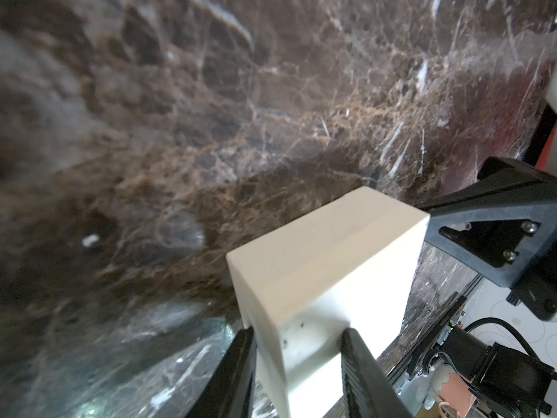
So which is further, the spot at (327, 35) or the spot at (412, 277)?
the spot at (412, 277)
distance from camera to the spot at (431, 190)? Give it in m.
0.179 meters
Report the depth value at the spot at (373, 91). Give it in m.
0.103 meters
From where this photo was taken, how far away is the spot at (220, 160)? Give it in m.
0.075 meters
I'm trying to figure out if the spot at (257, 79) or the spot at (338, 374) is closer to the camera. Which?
the spot at (257, 79)
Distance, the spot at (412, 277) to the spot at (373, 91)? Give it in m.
0.085 meters
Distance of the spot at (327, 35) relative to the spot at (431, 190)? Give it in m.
0.150 meters
